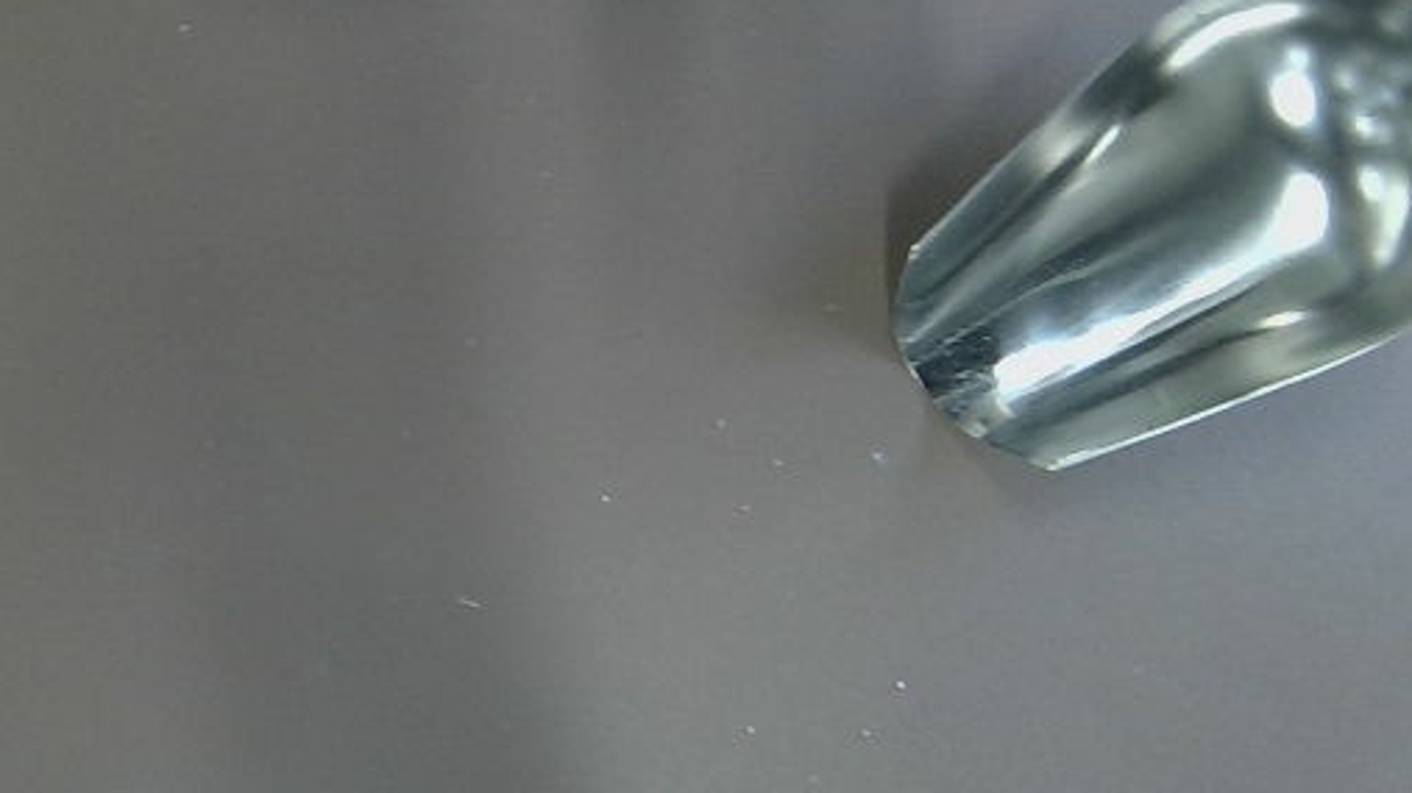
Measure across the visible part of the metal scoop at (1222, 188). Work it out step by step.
Real size ≈ 9.5 cm
Edges: (1121, 56), (1351, 357)
Apparent size = sqrt((1351 - 1121)^2 + (357 - 56)^2) = 379 px
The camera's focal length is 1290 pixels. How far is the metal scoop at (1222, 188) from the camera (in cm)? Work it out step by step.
Distance from the camera = focal length * real size / apparent size = 1290 * 9.5 / 379 = 32.3 cm
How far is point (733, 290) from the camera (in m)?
0.348
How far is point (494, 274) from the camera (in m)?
0.349
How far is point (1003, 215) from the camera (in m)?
0.326
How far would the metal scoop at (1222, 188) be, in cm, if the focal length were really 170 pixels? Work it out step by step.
Distance from the camera = focal length * real size / apparent size = 170 * 9.5 / 379 = 4.3 cm
